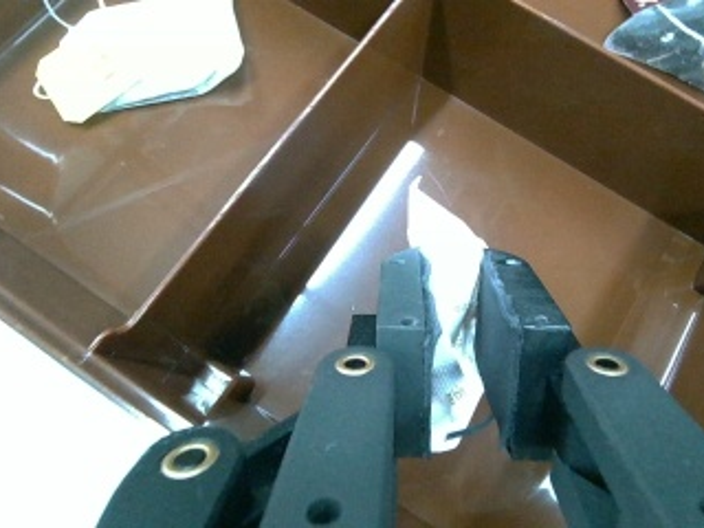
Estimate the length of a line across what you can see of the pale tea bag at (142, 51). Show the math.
True size ≈ 6.9 cm
Edges: (35, 76), (239, 30)
Size in pixels = sqrt((239 - 35)^2 + (76 - 30)^2) = 209 px
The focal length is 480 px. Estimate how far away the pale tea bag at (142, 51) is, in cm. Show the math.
Distance = focal length * true size / size in pixels = 480 * 6.9 / 209 = 15.8 cm
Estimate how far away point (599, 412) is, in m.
0.060
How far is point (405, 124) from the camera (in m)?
0.164
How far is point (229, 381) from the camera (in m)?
0.125
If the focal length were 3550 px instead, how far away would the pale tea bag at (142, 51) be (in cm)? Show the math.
Distance = focal length * true size / size in pixels = 3550 * 6.9 / 209 = 117.2 cm
